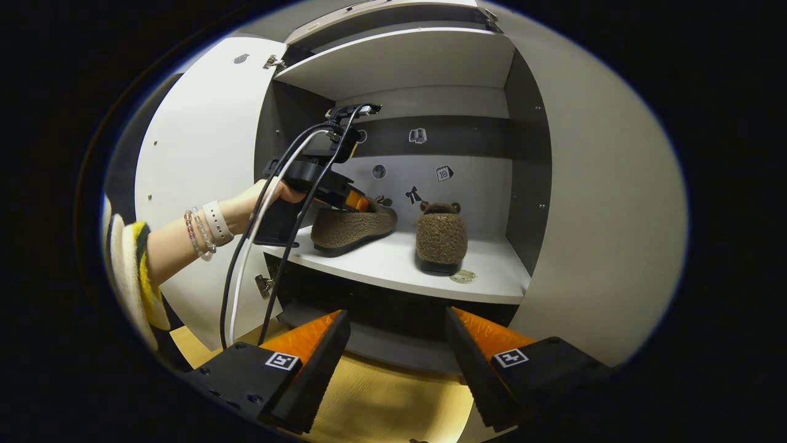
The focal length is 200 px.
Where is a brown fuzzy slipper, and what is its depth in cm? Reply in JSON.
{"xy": [441, 234], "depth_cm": 23.6}
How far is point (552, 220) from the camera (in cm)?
14.1
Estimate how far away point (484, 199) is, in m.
0.43
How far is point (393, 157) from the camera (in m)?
0.48
